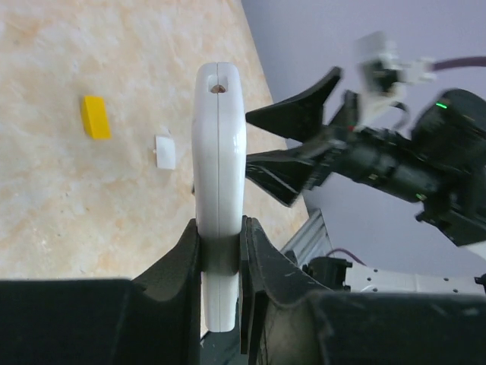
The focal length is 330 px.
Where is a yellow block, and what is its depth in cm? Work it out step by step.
Pixel: (94, 114)
Endpoints: (90, 96), (98, 138)
Apparent span = sqrt((98 - 90)^2 + (138 - 96)^2) = 43 px
Actual span: about 5.3 cm
Depth = focal length * actual span / apparent span = 330 * 5.3 / 43 = 40.7 cm
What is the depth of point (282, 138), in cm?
80.7
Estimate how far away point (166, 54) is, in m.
0.54
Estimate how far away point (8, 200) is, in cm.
32.2
